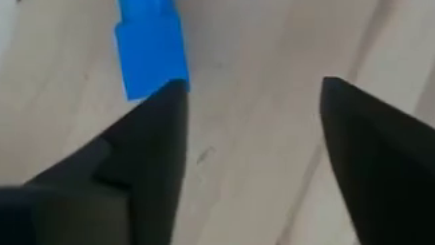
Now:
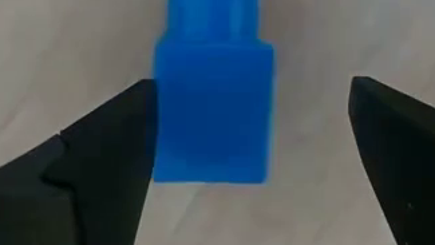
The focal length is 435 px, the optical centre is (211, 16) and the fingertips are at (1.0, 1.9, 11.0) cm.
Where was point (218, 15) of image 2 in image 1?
[148, 3]
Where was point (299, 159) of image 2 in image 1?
[217, 72]
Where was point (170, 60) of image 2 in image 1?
[122, 33]
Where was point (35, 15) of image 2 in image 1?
[46, 23]
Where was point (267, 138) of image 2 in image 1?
[181, 60]
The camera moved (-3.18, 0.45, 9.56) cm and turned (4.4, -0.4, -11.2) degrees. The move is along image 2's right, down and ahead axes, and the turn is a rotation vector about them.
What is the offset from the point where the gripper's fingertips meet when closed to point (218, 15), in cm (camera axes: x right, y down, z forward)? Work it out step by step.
Match in image 1: (148, 3)
Lens distortion: small
Without the rotation = (148, 3) rotated by (-4.4, 0.4, 11.2) degrees = (152, 25)
Shift in x = 152 - 218 = -66 px
Pixels from centre = 152 - 211 = -59 px
Depth = (focal length * move right - pixels from centre * move ahead) / shift = (435 * (-3.18) - (-59) * 9.56) / (-66) = (-1383.3 - (-564.04)) / (-66) = -819.26 / (-66) = 12.4 cm
Right of the camera = (x - centre x) * depth / focal length = (218 - 211) * 12.4 / 435 = 0.2 cm
Down from the camera = (y - centre y) * depth / focal length = (15 - 16) * 12.4 / 435 = 0.0 cm
From the fingertips = (right, down, depth) - fingertips = (0.2, 0.0, 12.4) - (1.0, 1.9, 11.0) = (-0.8, -1.9, 1.4) cm
Is that point where the fingertips would close? no
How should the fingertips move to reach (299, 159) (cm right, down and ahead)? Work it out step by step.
Match in image 1: (217, 72)
Lens distortion: small
Without the rotation = (217, 72) rotated by (-4.4, 0.4, 11.2) degrees = (206, 107)
Shift in x = 206 - 299 = -93 px
Pixels from centre = 206 - 211 = -5 px
Depth = (focal length * move right - pixels from centre * move ahead) / shift = (435 * (-3.18) - (-5) * 9.56) / (-93) = (-1383.3 - (-47.8)) / (-93) = -1335.5 / (-93) = 14.4 cm
Right of the camera = (x - centre x) * depth / focal length = (299 - 211) * 14.4 / 435 = 2.9 cm
Down from the camera = (y - centre y) * depth / focal length = (159 - 16) * 14.4 / 435 = 4.7 cm
From the fingertips = (right, down, depth) - fingertips = (2.9, 4.7, 14.4) - (1.0, 1.9, 11.0) = (1.9, 2.8, 3.4) cm
Is that point where the fingertips would close? no
